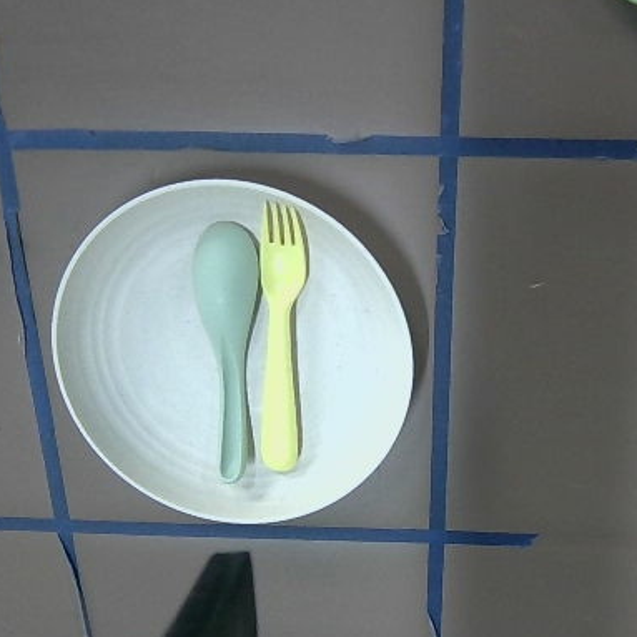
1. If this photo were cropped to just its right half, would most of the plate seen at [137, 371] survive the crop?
no
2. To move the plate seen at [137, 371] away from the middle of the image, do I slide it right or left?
left
